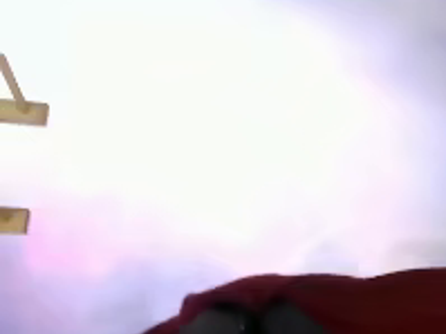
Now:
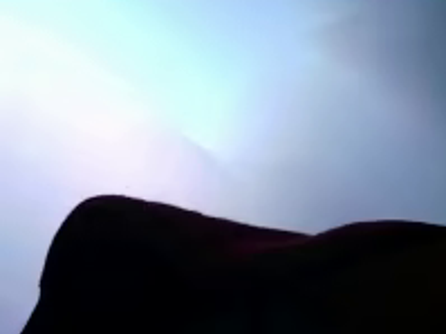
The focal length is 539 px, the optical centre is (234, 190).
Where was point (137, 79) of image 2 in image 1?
[229, 92]
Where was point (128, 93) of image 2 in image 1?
[225, 99]
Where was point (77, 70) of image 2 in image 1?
[200, 92]
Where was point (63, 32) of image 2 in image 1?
[192, 76]
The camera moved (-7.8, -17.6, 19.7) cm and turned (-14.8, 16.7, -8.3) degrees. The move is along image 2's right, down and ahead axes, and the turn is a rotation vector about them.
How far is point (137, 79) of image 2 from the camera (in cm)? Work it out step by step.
In image 1: (229, 92)
Lens distortion: small
With the camera's turn undone = (229, 92) rotated by (14.8, -16.7, 8.3) degrees = (86, -83)
Parallax in y = -83 - 79 = -162 px
Pixels from centre = -83 - 190 = -273 px
Depth = (focal length · move down - pixels from centre · move ahead) / parallax = (539 · (-17.6) - (-273) · 19.7) / (-162) = (-9486.4 - (-5378.1)) / (-162) = -4108.3 / (-162) = 25.4 cm
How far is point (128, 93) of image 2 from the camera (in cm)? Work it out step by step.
In image 1: (225, 99)
Lens distortion: small
With the camera's turn undone = (225, 99) rotated by (14.8, -16.7, 8.3) degrees = (81, -76)
Parallax in y = -76 - 93 = -169 px
Pixels from centre = -76 - 190 = -266 px
Depth = (focal length · move down - pixels from centre · move ahead) / parallax = (539 · (-17.6) - (-266) · 19.7) / (-169) = (-9486.4 - (-5240.2)) / (-169) = -4246.2 / (-169) = 25.1 cm
